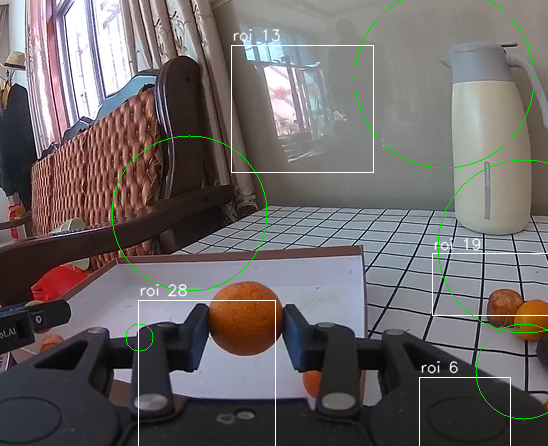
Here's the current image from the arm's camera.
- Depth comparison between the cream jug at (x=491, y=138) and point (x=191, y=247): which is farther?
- Point (x=191, y=247)
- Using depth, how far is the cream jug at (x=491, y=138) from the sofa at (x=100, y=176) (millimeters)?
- 962 mm
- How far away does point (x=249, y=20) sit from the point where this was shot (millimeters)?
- 649 mm
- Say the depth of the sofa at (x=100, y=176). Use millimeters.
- 856 mm
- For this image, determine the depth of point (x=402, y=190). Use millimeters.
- 582 mm
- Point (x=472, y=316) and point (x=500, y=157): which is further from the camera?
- Point (x=500, y=157)
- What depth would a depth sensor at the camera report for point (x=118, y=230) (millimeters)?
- 509 mm
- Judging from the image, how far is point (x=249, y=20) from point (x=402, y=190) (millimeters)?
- 518 mm
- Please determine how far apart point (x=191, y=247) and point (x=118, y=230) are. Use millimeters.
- 136 mm
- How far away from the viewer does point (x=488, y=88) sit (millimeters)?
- 329 mm
